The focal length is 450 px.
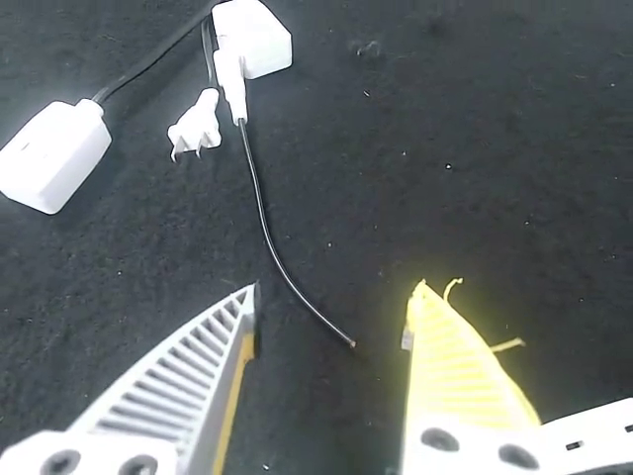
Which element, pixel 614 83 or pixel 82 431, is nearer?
pixel 82 431

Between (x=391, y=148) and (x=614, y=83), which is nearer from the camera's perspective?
(x=391, y=148)

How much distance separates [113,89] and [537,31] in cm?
26.1

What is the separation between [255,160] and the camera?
0.230 meters

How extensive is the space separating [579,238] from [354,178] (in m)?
0.109

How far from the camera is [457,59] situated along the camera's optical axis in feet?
0.893

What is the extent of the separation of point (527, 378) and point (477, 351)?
0.110 metres

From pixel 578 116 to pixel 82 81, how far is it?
0.277 metres

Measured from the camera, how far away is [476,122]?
0.812 feet

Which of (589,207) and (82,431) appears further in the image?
(589,207)

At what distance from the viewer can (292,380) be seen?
0.575 ft

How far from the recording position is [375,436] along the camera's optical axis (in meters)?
0.167

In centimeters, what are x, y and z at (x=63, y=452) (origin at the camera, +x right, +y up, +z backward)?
(-3.6, -3.3, -6.8)

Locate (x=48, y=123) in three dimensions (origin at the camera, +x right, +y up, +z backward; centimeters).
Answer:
(-11.8, 5.0, -20.8)

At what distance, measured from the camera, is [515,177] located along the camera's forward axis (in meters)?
0.229

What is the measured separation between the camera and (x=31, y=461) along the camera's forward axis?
6.6 cm

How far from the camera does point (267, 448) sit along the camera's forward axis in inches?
6.42
